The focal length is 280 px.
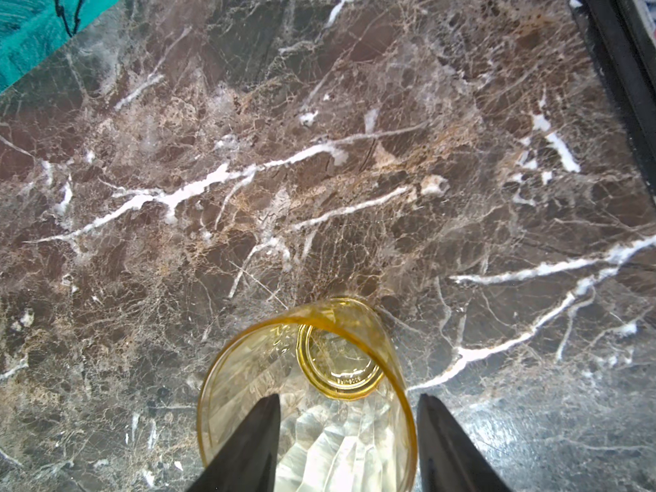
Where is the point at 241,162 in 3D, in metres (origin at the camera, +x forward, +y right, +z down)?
(0.203, -0.061, -0.055)

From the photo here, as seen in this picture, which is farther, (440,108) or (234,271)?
(234,271)

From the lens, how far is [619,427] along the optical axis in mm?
148

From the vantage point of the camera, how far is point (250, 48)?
0.199m

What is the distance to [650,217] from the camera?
144 millimetres

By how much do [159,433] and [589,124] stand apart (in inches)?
14.09

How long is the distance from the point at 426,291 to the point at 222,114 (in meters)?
0.183

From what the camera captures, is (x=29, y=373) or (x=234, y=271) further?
(x=29, y=373)

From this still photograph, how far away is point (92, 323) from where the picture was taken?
238 millimetres

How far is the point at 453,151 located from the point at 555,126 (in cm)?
5.7

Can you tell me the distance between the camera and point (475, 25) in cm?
16.4

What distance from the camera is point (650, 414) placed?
0.144 metres

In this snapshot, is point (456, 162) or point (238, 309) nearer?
point (456, 162)

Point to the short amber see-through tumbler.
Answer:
(249,362)

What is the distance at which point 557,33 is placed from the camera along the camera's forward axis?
154mm

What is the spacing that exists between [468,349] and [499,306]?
0.032m

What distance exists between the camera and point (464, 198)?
0.549 feet

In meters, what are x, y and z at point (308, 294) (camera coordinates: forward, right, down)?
(0.193, -0.013, 0.032)
